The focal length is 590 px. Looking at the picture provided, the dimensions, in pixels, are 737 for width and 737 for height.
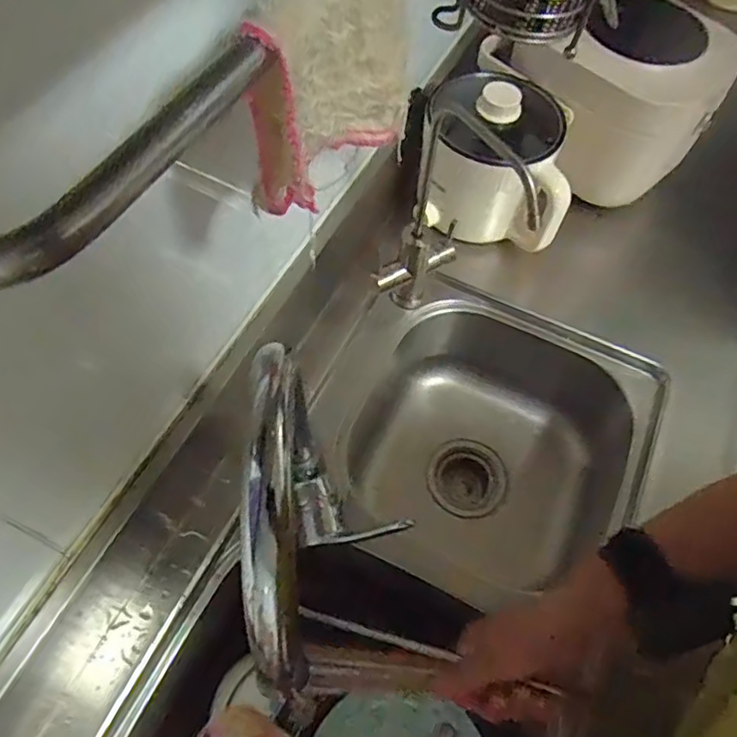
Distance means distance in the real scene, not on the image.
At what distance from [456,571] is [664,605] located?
0.724ft

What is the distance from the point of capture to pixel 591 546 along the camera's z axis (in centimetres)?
89.5

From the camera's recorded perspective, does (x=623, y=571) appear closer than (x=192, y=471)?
Yes

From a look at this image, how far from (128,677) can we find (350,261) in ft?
1.620

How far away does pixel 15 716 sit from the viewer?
49.5 cm

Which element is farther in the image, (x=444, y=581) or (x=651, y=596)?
(x=444, y=581)

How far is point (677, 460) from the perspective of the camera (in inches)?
59.17

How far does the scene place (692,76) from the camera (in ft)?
2.346

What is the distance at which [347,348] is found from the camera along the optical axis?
762mm

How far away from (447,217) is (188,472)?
447 millimetres

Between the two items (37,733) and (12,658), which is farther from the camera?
(37,733)

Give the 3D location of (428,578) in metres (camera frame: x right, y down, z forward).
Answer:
(0.062, 0.212, 0.594)

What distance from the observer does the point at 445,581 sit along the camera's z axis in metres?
0.595

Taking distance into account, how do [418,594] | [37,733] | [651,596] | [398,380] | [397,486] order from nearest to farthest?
[651,596]
[37,733]
[418,594]
[398,380]
[397,486]

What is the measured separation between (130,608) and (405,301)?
1.463 ft

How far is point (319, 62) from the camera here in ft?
0.978

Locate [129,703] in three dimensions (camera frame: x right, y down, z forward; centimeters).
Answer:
(-21.1, 29.7, 52.9)

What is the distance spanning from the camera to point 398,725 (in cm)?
58.3

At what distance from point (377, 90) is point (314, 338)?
0.430 metres

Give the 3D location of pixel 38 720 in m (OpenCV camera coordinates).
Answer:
(-0.275, 0.295, 0.501)

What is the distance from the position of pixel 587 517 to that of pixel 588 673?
47.5 cm

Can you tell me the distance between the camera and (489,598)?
58.2 cm

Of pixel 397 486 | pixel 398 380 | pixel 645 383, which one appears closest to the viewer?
pixel 645 383
